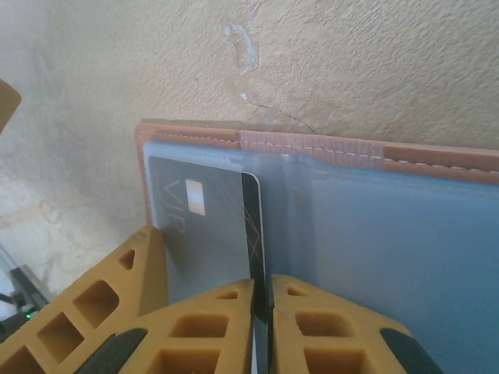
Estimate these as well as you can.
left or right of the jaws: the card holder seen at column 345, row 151 Right
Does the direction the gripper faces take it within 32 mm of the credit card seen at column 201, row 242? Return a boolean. True
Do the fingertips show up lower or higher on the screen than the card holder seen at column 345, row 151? Lower
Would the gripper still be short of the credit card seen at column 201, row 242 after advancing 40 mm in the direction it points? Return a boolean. False
